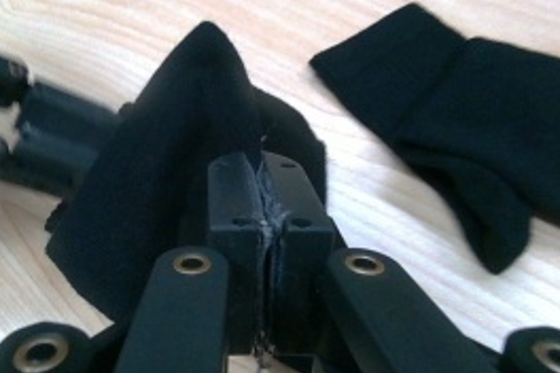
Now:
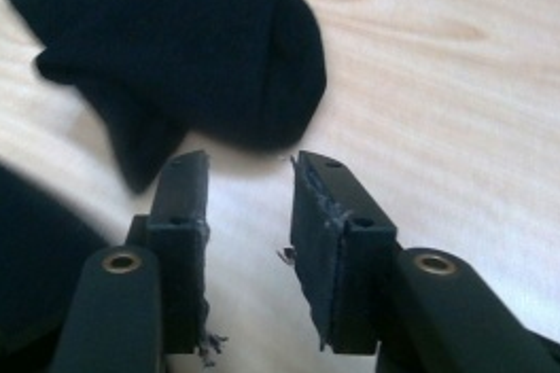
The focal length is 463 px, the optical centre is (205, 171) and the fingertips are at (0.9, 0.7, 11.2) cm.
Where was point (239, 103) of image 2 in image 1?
out of view
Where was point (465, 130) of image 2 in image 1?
out of view
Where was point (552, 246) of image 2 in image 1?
out of view
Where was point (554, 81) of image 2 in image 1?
out of view
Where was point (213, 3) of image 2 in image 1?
[537, 90]
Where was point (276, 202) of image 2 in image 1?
out of view
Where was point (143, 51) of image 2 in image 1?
[478, 133]
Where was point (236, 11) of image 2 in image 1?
out of view
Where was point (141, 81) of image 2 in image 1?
[485, 163]
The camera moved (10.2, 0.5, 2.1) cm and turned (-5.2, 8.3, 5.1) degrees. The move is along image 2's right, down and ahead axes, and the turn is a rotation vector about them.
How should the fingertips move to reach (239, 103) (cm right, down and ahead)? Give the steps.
Same point in image 1: out of view, so can't triangulate
Depth by eye ≈ 16.2 cm
Right of the camera = (x - centre x) × depth / focal length = (239 - 205) × 16.2 / 463 = 1.2 cm
Down from the camera = (y - centre y) × depth / focal length = (103 - 171) × 16.2 / 463 = -2.4 cm
Offset = (right, down, depth) - fingertips = (1.2, -2.4, 16.2) - (0.9, 0.7, 11.2) = (0.3, -3.1, 5.0) cm
If I closed now, would that point be between the fingertips? no
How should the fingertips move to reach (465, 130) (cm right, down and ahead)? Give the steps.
Same point in image 1: out of view, so can't triangulate
Depth by eye ≈ 16.3 cm
Right of the camera ≈ 9.3 cm
Down from the camera ≈ -1.5 cm
Offset = (right, down, depth) - fingertips = (9.3, -1.5, 16.3) - (0.9, 0.7, 11.2) = (8.4, -2.2, 5.1) cm
If I closed now, would that point be between the fingertips? no
